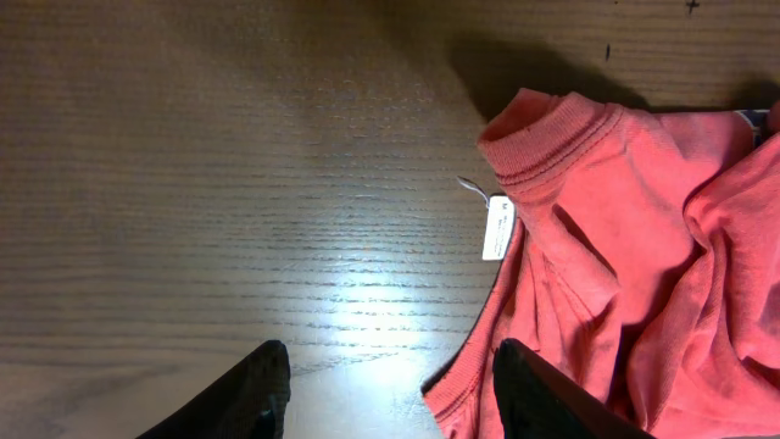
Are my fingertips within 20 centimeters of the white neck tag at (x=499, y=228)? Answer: yes
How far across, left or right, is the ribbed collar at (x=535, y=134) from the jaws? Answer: right 4.7 centimeters
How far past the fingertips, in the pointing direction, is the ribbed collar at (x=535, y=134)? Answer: 5.8 centimeters
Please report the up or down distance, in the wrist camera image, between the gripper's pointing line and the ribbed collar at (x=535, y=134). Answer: up 4.0 centimeters
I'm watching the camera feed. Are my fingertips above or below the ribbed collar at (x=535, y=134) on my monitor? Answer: below
